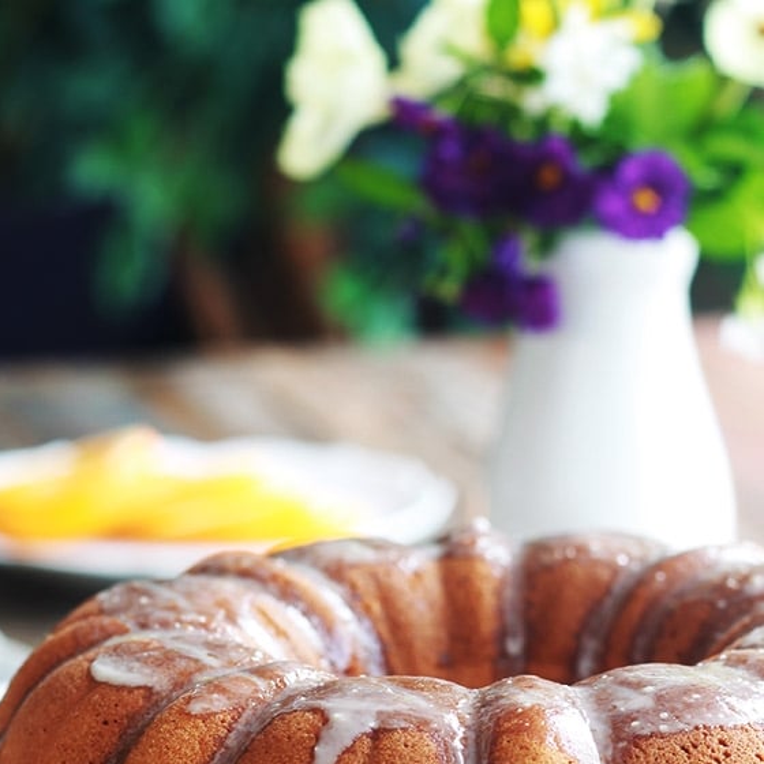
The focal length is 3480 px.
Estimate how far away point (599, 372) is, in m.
1.323
